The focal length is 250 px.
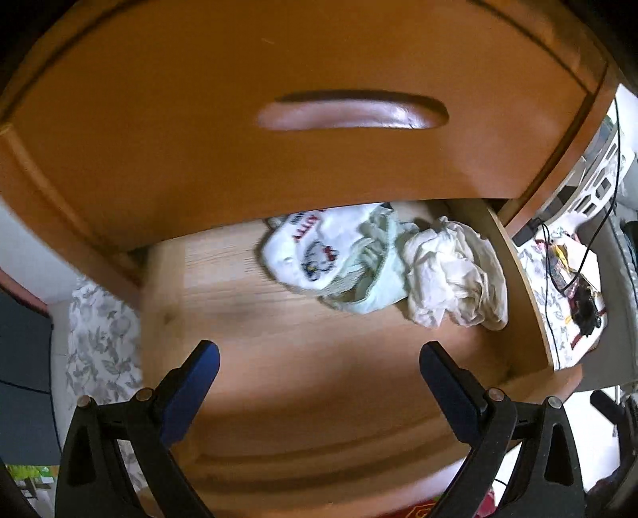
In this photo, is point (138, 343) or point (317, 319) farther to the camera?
point (138, 343)

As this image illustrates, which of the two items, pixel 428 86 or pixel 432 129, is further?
pixel 432 129

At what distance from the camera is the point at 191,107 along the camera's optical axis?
76 mm

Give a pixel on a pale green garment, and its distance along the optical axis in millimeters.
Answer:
(371, 286), 211 millimeters

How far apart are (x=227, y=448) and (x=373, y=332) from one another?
0.589 ft

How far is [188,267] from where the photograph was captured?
0.25 m

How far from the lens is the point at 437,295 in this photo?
8.26 inches

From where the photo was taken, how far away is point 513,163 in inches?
5.33

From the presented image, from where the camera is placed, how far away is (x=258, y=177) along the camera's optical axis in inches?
4.90

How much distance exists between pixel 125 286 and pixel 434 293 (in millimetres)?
286

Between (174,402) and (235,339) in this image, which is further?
(235,339)

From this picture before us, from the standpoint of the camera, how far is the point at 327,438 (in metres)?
0.18

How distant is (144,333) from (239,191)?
0.436 feet

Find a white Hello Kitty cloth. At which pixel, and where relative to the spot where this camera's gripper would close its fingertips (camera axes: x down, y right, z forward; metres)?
[315, 251], offset (-0.056, -0.003, 0.103)

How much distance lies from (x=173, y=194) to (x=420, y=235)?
20.0 cm

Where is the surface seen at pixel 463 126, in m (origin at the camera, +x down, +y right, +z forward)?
(-0.088, 0.087, 0.107)

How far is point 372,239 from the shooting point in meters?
0.23

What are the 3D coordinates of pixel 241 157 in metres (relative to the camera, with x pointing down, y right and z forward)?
(-0.059, -0.039, 0.110)

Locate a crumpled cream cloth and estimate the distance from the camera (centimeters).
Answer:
[451, 275], 21.0 centimeters

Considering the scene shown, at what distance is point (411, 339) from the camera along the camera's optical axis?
0.723 feet
